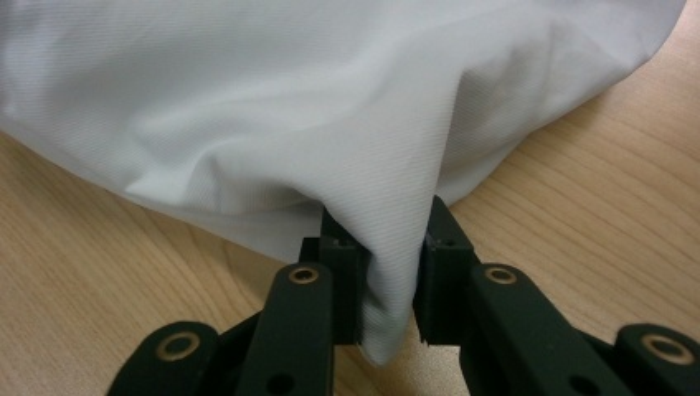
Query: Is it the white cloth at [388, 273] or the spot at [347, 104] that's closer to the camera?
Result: The white cloth at [388, 273]
